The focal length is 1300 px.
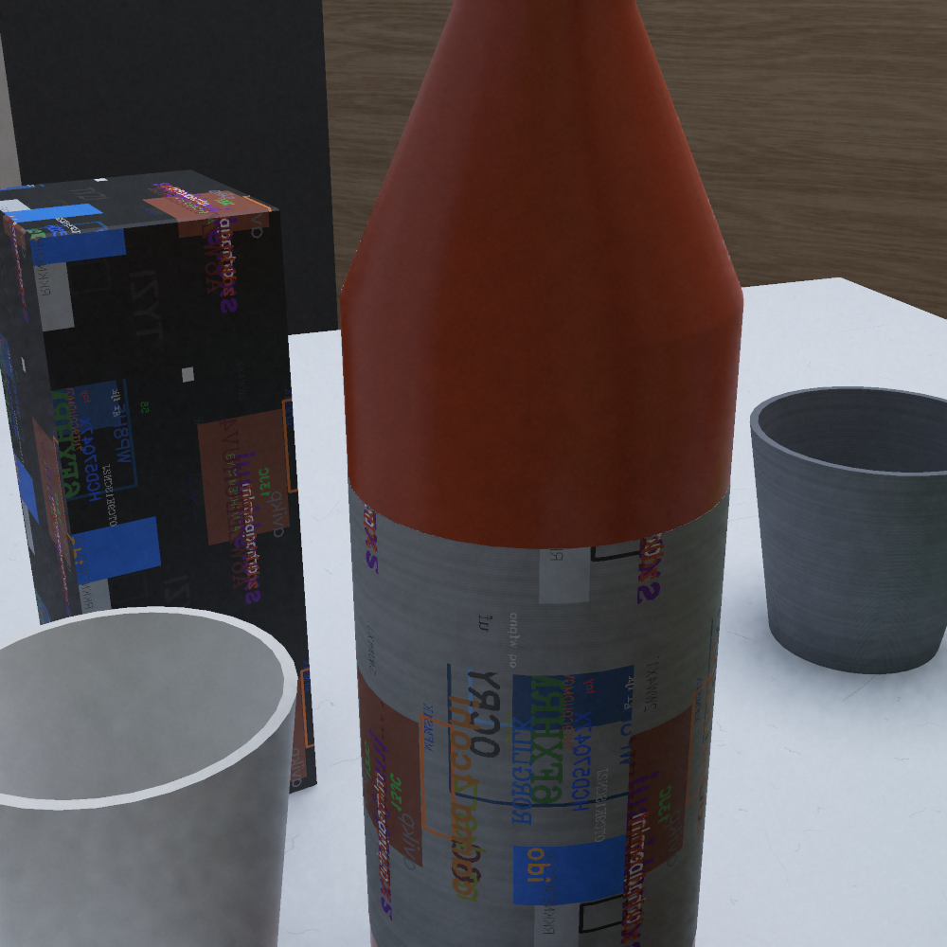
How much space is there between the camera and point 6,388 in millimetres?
384

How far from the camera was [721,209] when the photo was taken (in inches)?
106.00

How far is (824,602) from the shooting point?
0.461 meters

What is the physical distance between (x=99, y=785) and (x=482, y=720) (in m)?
0.132

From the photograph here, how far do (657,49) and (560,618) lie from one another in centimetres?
260.1

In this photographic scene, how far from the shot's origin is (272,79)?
4.983 feet

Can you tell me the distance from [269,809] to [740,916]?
0.488ft

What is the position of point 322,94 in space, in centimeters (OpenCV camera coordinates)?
(-18.0, -45.2, 154.5)

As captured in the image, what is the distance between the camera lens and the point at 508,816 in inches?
9.76

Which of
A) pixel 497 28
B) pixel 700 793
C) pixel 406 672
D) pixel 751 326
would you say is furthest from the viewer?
pixel 751 326

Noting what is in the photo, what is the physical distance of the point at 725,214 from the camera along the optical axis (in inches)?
105.92

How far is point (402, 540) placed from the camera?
0.236 meters

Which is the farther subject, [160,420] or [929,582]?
[929,582]

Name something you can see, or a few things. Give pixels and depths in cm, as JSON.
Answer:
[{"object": "box", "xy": [155, 405], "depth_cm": 34.1}]

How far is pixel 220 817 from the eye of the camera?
0.264 metres

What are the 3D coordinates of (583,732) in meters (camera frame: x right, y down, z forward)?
(0.020, 0.048, 0.241)

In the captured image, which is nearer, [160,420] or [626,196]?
[626,196]

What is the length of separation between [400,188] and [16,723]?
0.547 ft
